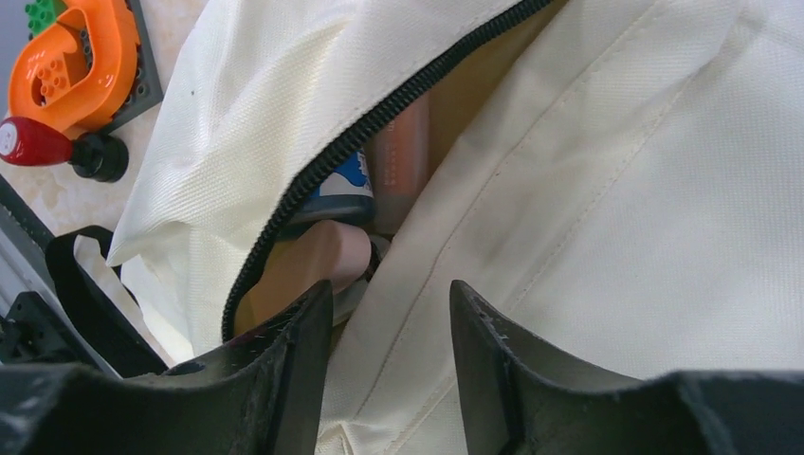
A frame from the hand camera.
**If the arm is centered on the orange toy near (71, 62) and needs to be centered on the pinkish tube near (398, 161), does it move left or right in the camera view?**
right

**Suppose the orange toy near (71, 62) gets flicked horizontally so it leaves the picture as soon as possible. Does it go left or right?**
left

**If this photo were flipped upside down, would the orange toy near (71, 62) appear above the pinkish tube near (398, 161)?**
no

